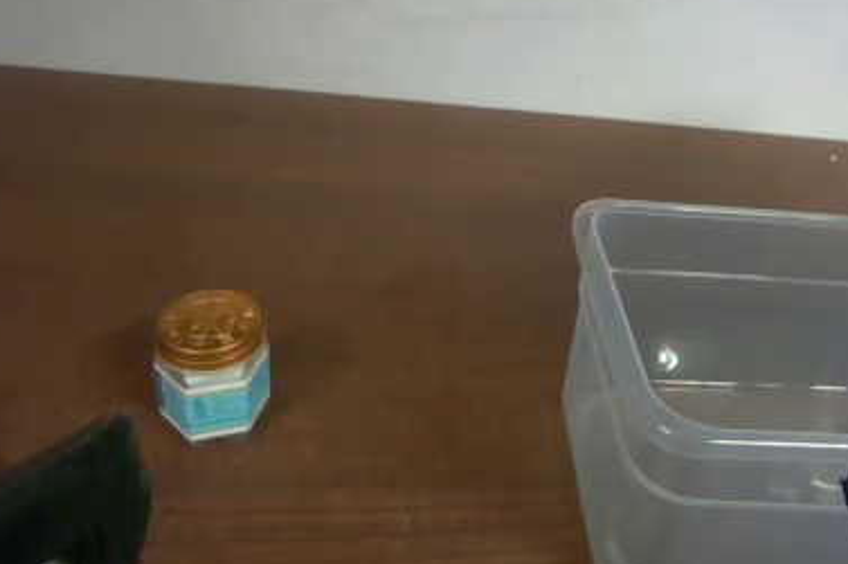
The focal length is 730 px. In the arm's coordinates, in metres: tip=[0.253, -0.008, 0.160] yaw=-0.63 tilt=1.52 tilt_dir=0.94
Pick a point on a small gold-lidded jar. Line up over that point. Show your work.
Small gold-lidded jar: pixel (212, 362)
Where the gripper would land: below the image
Error right in the image ≈ -0.093 m
Error up in the image ≈ 0.141 m
Image right, in the arm's axes = (cos(yaw), sin(yaw)) = (cos(-0.63), sin(-0.63)) = (0.808, -0.589)
Image up, in the arm's axes = (-sin(yaw), cos(yaw)) = (0.589, 0.808)
Move = error right × image right + error up × image up = -0.093 × (0.808, -0.589) + 0.141 × (0.589, 0.808) = (0.008, 0.169) m
Target = tip + move = (0.253, -0.008) + (0.008, 0.169) = (0.261, 0.161) m
Distance to move = √(0.008² + 0.169²) = 0.169 m
Lined up before the move (within 0.02 m)? 0.169 ≥ 0.02, so no
